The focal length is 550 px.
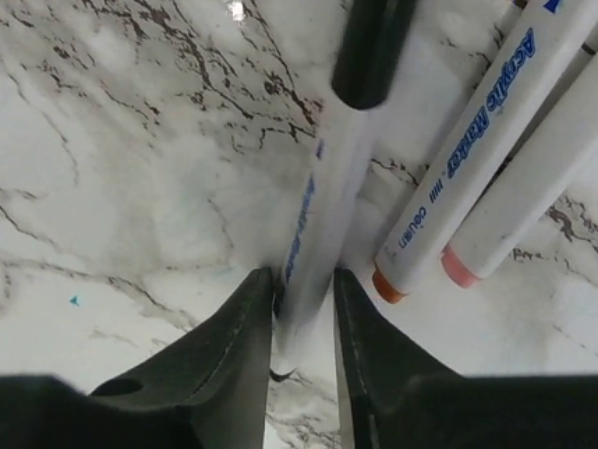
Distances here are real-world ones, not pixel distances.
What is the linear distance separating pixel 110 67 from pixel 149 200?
0.035 meters

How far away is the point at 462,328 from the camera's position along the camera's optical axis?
0.159 metres

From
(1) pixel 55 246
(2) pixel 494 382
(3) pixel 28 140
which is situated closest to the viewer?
(2) pixel 494 382

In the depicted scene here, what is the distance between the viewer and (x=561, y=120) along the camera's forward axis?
111 mm

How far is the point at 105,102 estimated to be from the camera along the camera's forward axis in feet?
0.403

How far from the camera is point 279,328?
15.9 centimetres

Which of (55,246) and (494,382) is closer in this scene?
(494,382)

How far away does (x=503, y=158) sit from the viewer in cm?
11.2

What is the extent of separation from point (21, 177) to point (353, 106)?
0.281 feet

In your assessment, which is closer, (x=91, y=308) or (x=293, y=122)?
(x=293, y=122)

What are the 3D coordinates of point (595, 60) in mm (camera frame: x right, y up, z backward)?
(58, 32, -103)

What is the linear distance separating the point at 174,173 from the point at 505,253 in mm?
80

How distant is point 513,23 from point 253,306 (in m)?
0.077

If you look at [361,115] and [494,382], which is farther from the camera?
[361,115]

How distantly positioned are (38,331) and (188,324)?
50 millimetres

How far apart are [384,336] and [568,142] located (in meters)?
0.057

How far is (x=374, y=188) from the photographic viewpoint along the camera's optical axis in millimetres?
131

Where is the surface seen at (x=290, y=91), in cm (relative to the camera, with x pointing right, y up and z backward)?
(-0.2, 2.9, -11.7)

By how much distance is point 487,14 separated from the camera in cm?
10.3

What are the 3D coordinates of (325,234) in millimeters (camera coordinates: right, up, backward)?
(6, -2, -132)

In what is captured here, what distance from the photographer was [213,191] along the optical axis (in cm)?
13.6

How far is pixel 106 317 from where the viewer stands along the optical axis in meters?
0.169

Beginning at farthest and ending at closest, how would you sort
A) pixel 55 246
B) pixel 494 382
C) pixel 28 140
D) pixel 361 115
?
pixel 55 246 > pixel 28 140 > pixel 361 115 > pixel 494 382
